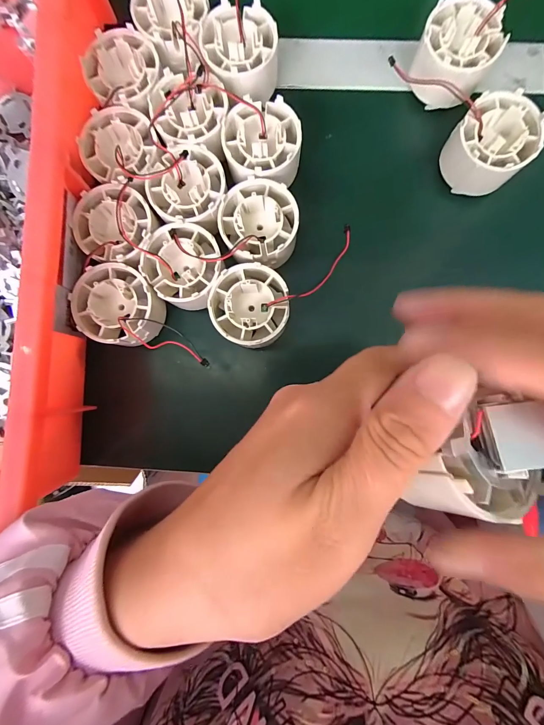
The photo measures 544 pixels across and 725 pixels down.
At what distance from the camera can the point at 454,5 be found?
213mm

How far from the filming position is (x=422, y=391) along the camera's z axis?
0.276 feet

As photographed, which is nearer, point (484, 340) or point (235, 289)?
point (484, 340)

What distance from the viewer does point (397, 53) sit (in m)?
0.247

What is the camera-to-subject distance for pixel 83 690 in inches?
4.58

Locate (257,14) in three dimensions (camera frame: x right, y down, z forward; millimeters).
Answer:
(-10, -234, 217)

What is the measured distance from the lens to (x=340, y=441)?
0.092 meters

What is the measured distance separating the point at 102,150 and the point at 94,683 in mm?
278

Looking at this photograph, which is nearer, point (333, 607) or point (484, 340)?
point (484, 340)

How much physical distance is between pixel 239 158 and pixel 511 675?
313 mm

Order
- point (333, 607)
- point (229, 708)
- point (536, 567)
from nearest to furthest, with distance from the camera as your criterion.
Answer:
point (536, 567), point (229, 708), point (333, 607)

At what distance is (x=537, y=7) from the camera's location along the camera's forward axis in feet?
1.657

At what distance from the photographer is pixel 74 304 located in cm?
20.9

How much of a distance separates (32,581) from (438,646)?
18.5 cm

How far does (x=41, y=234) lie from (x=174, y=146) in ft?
0.340

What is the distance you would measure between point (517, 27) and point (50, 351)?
0.839 metres

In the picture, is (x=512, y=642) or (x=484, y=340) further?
(x=512, y=642)

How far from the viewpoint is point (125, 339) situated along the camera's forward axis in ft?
0.696

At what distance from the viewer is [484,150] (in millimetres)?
209

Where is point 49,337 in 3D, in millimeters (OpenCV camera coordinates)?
(-121, -13, 176)

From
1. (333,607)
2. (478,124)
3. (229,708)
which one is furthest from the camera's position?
(478,124)

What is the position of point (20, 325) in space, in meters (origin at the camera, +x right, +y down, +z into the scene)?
(-0.128, -0.019, 0.165)

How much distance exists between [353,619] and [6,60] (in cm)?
47.0
